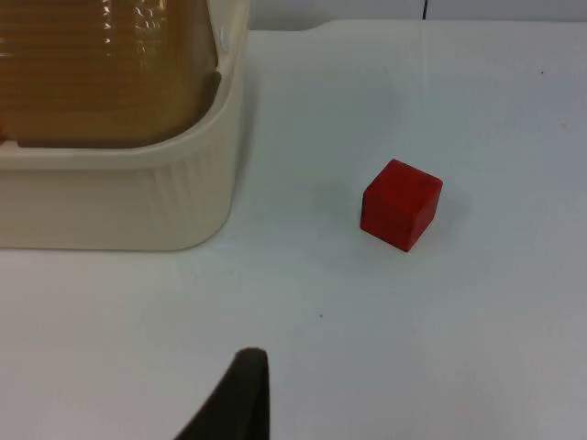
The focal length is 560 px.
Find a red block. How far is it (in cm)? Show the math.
Pixel: (401, 203)
Edges: (381, 239), (416, 168)
Apparent size = √((416 − 381)² + (239 − 168)²) = 79 px
Actual size ≈ 6.7 cm
Depth = focal length × actual size ÷ apparent size = 560 × 6.7 ÷ 79 = 47.5 cm
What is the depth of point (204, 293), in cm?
46.5
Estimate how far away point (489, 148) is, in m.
0.57
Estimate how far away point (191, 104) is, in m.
0.40
